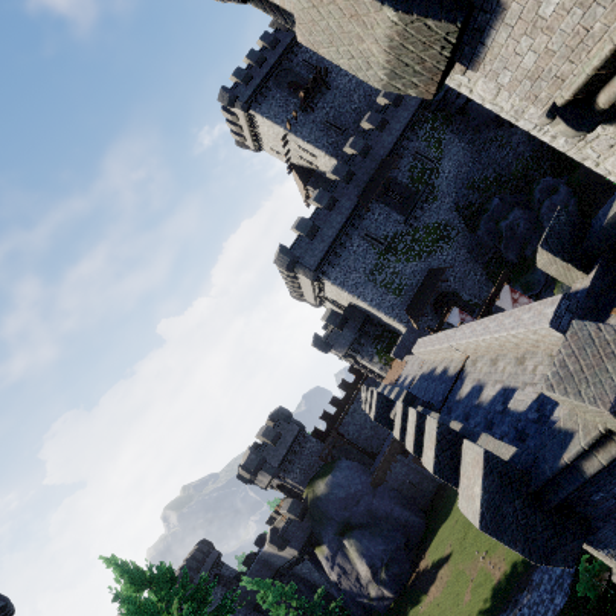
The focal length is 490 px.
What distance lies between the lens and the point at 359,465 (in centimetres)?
4994

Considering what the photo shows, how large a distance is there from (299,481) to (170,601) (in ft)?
58.3

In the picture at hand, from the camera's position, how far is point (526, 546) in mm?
8401

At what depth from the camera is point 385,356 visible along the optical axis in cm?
4666

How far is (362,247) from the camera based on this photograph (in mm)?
42477

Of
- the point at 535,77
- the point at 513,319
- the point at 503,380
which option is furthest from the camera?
the point at 503,380

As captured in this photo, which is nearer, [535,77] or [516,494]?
[535,77]

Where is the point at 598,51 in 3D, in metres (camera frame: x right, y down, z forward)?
(2.60, -2.31, 3.85)

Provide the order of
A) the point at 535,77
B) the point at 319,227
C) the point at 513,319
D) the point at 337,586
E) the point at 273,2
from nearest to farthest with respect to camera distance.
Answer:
the point at 535,77 → the point at 273,2 → the point at 513,319 → the point at 319,227 → the point at 337,586

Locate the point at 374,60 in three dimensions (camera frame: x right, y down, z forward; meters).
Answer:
(0.74, -2.76, 5.14)

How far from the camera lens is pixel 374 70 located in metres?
5.32

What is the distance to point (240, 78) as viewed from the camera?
163ft

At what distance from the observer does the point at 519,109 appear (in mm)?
10747

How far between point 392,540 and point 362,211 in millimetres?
29224

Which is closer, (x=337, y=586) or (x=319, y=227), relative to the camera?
(x=319, y=227)

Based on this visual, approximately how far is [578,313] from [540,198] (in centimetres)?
3088

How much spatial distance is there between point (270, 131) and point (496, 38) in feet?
168

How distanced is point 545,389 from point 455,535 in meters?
35.3

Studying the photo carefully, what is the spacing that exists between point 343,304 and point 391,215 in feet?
35.7

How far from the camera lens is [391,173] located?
43151mm

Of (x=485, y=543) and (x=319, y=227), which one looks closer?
(x=485, y=543)

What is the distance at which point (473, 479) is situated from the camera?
9010 millimetres

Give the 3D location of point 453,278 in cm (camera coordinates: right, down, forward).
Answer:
(1302, -271, 4180)
